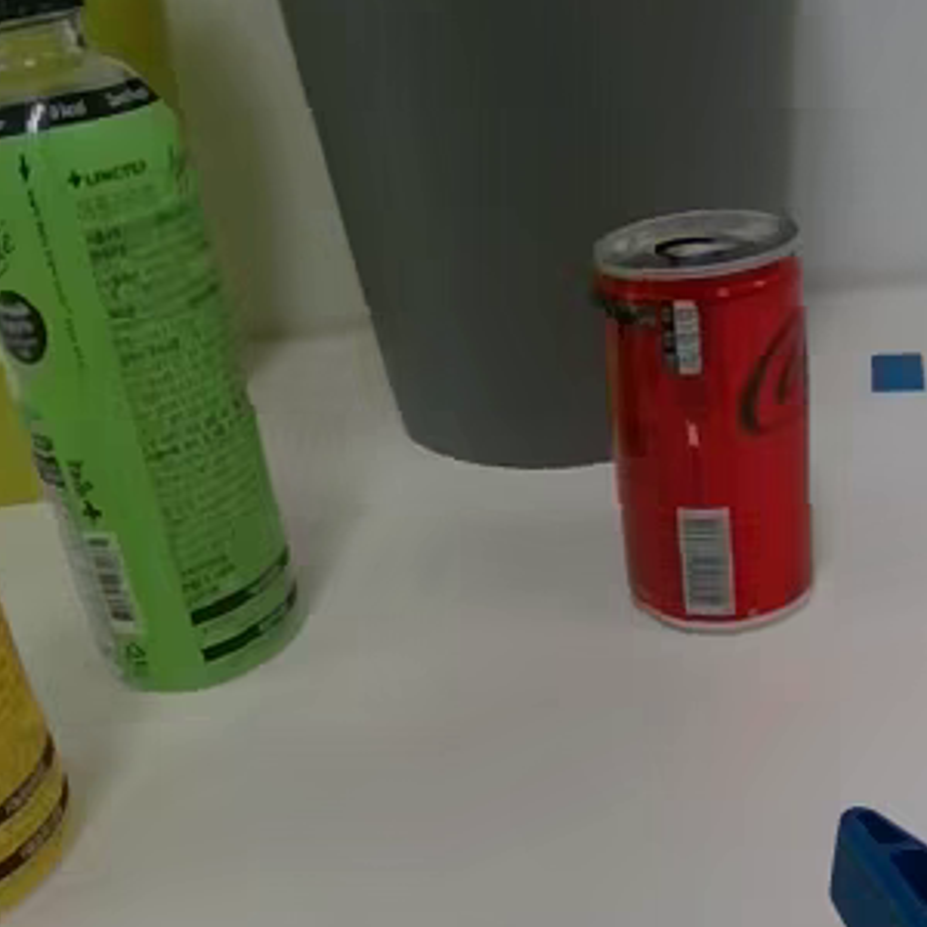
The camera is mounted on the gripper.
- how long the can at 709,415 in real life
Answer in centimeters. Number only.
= 11.4
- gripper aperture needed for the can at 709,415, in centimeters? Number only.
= 5.0
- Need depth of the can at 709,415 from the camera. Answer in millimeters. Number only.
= 304
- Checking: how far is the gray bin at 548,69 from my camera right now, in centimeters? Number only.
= 37.6
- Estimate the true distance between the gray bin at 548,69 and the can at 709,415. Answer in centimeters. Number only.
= 13.7
